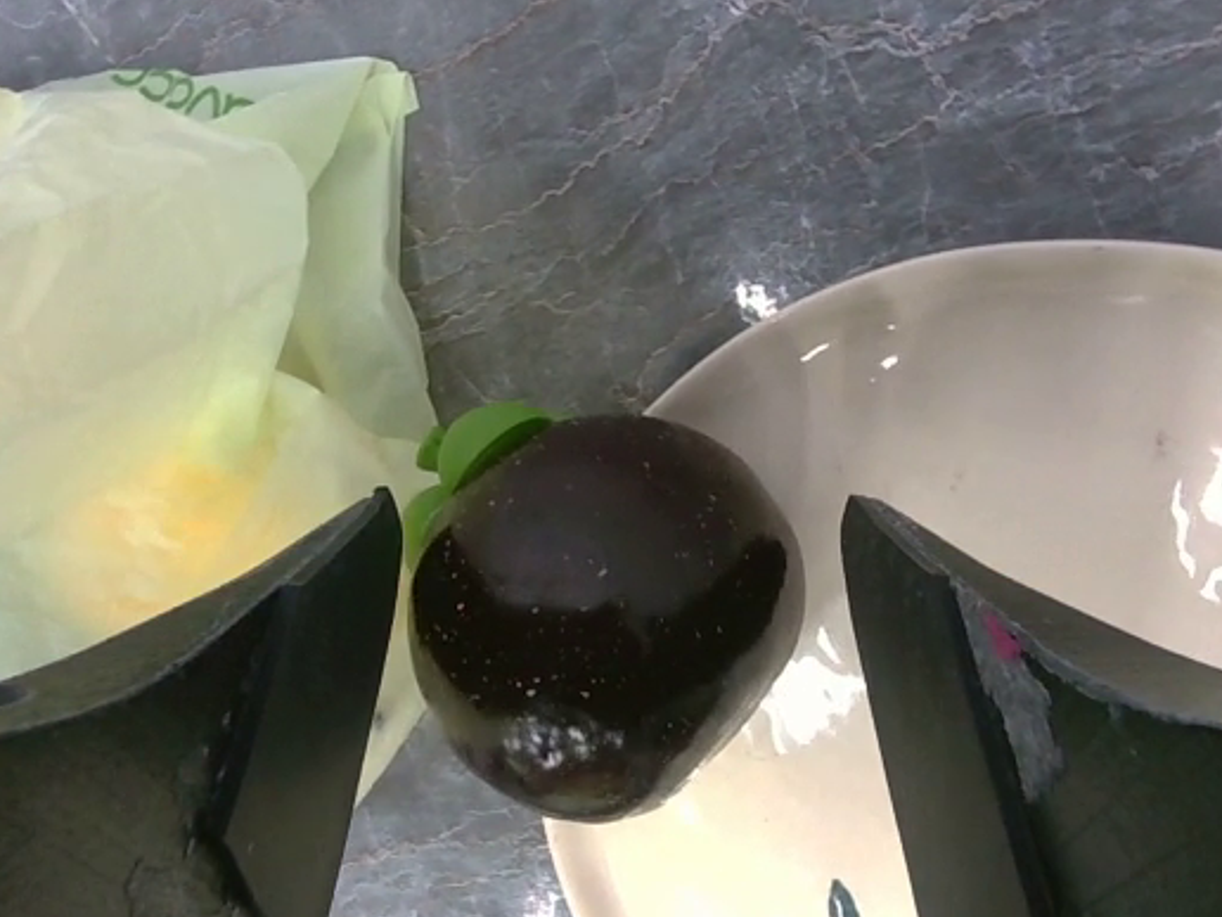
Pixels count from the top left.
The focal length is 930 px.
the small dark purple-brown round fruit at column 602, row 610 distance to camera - 13.0 cm
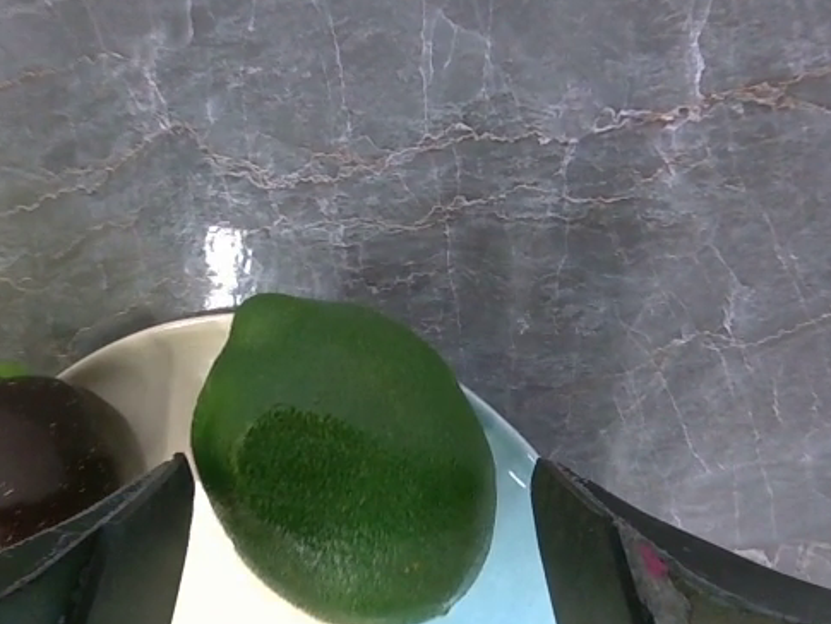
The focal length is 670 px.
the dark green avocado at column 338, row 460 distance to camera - 13.2 cm
